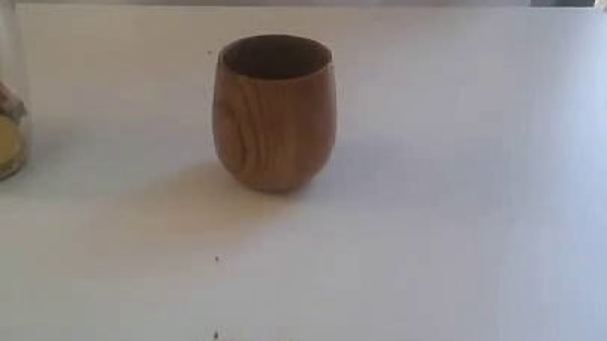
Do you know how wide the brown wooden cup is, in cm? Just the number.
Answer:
7.3
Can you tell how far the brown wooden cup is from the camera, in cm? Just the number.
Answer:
40.8
